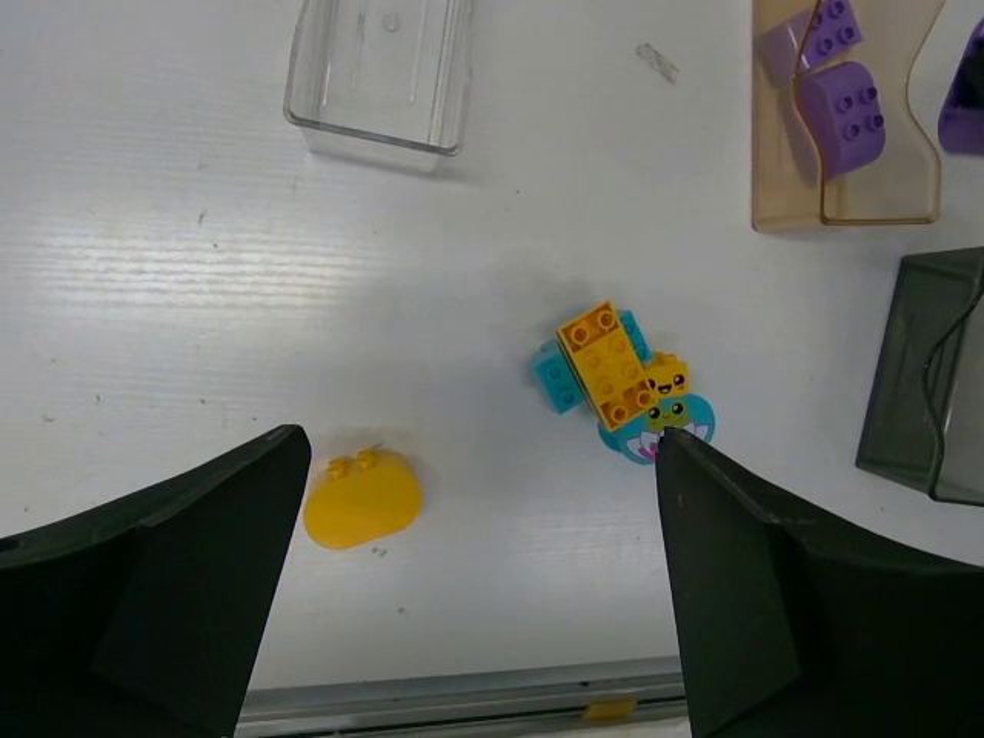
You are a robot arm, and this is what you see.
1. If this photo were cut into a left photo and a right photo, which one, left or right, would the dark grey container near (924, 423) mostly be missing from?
left
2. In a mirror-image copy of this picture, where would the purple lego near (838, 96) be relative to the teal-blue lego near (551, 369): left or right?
left
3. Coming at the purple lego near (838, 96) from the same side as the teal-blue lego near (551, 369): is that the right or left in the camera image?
left
